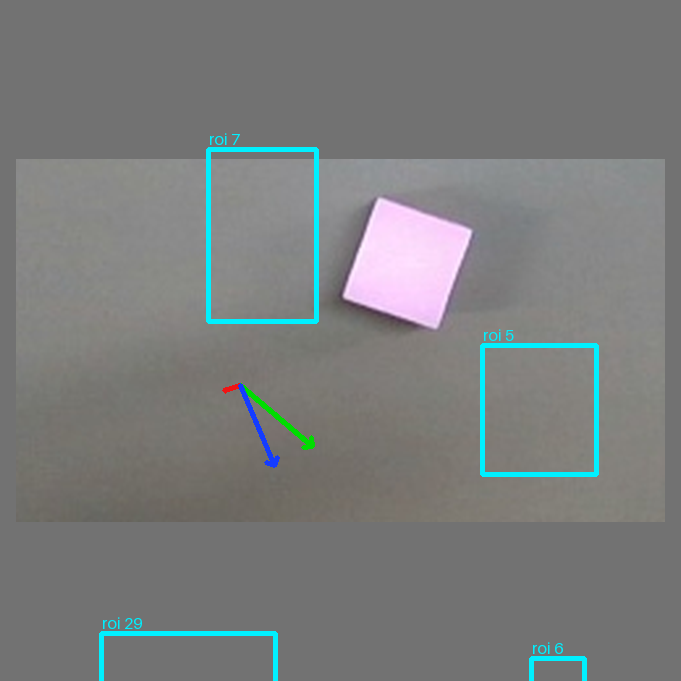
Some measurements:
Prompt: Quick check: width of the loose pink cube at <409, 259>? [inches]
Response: Approximately 2.5 inches.

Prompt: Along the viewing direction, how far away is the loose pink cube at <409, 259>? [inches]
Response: It's roughly 23.3 inches from the lens.

